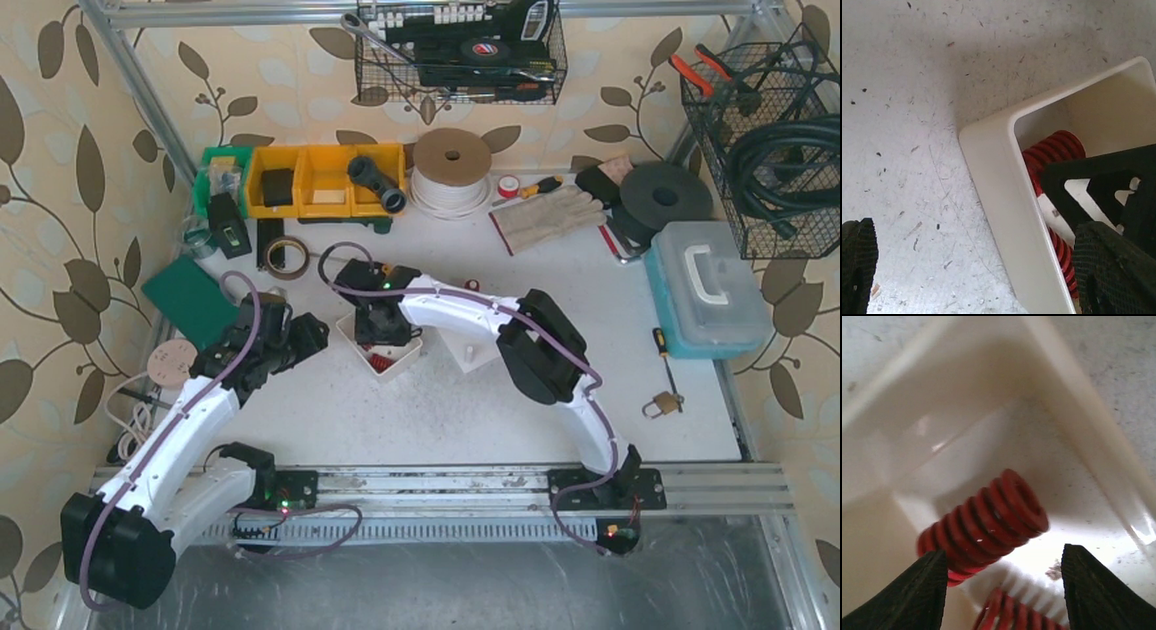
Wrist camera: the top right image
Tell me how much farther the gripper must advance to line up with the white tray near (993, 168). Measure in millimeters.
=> 88 millimeters.
